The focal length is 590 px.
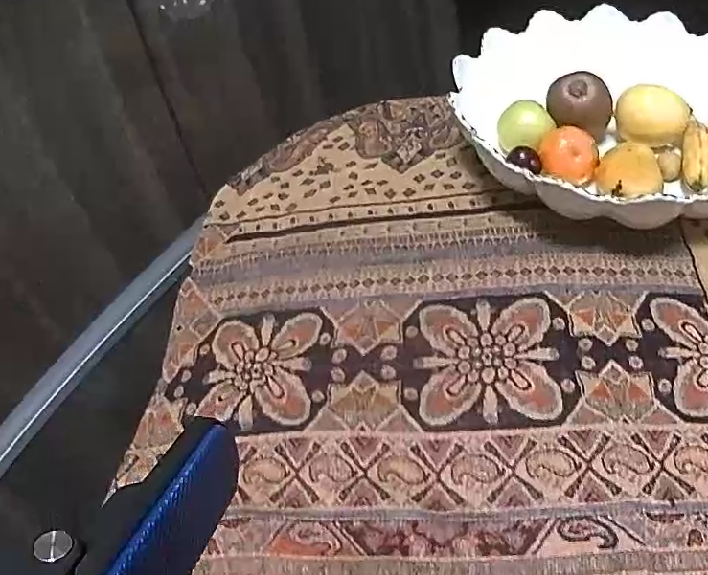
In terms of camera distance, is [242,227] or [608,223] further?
[242,227]

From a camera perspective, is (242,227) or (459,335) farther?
(242,227)

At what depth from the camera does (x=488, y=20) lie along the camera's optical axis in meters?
0.685

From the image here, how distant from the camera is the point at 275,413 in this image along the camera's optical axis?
14.32 inches

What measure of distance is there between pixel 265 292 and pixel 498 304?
0.559 feet

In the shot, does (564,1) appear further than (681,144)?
Yes

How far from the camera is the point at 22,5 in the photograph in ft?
1.181

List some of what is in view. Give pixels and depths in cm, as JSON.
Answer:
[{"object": "white scalloped bowl", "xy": [620, 41], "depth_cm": 48.5}, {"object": "patterned cloth", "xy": [486, 466], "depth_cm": 31.2}]

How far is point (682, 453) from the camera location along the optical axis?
0.928 ft

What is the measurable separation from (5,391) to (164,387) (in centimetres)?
20.5

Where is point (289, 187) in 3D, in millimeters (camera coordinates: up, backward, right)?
(88, -517, -58)

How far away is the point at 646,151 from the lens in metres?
0.393

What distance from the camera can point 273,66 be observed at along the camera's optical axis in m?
0.586

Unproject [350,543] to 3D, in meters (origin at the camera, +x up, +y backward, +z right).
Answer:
(-0.139, -0.300, -0.007)

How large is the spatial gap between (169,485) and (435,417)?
0.261 meters

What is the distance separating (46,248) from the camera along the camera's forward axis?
46.5 centimetres

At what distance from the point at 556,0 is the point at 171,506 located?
26.96 inches

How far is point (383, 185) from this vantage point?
1.603 feet
